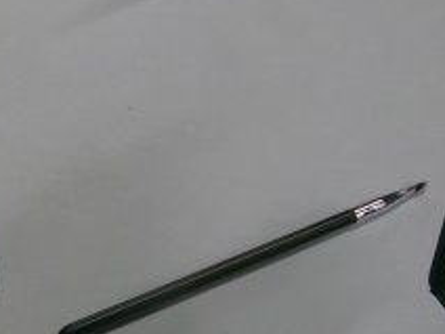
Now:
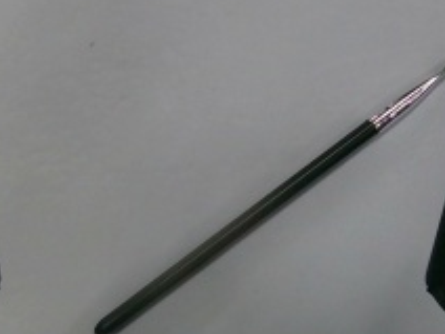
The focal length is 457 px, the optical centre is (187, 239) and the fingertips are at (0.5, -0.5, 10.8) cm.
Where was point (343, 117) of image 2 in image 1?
[327, 205]
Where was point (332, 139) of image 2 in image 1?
[317, 218]
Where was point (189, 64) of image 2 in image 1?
[206, 139]
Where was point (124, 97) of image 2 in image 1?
[145, 150]
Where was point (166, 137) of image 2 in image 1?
[173, 187]
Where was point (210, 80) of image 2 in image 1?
[221, 155]
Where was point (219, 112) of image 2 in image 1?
[222, 178]
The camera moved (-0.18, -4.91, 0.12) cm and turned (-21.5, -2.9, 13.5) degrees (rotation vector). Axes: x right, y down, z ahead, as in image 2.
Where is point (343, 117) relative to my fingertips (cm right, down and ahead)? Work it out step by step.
In image 1: (327, 205)
Lens distortion: small
With the camera's turn undone = (327, 205) rotated by (21.5, 2.9, -13.5) degrees = (336, -24)
Shift in y = -24 - 117 = -141 px
Pixels from centre = -24 - 239 = -263 px
Depth = (focal length × move down - pixels from centre × move ahead) / shift = (457 × (-4.91) - (-263) × 0.12) / (-141) = (-2243.87 - (-31.56)) / (-141) = -2212.31 / (-141) = 15.7 cm
Right of the camera = (x - centre x) × depth / focal length = (343 - 187) × 15.7 / 457 = 5.4 cm
Down from the camera = (y - centre y) × depth / focal length = (117 - 239) × 15.7 / 457 = -4.2 cm
From the fingertips = (right, down, depth) - fingertips = (5.4, -4.2, 15.7) - (0.5, -0.5, 10.8) = (4.9, -3.7, 4.9) cm
Between the fingers? no
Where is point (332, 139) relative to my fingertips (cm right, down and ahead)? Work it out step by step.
In image 1: (317, 218)
Lens distortion: small
With the camera's turn undone = (317, 218) rotated by (21.5, 2.9, -13.5) degrees = (327, -4)
Shift in y = -4 - 139 = -143 px
Pixels from centre = -4 - 239 = -243 px
Depth = (focal length × move down - pixels from centre × move ahead) / shift = (457 × (-4.91) - (-243) × 0.12) / (-143) = (-2243.87 - (-29.16)) / (-143) = -2214.71 / (-143) = 15.5 cm
Right of the camera = (x - centre x) × depth / focal length = (332 - 187) × 15.5 / 457 = 4.9 cm
Down from the camera = (y - centre y) × depth / focal length = (139 - 239) × 15.5 / 457 = -3.4 cm
From the fingertips = (right, down, depth) - fingertips = (4.9, -3.4, 15.5) - (0.5, -0.5, 10.8) = (4.4, -2.9, 4.7) cm
Between the fingers? no
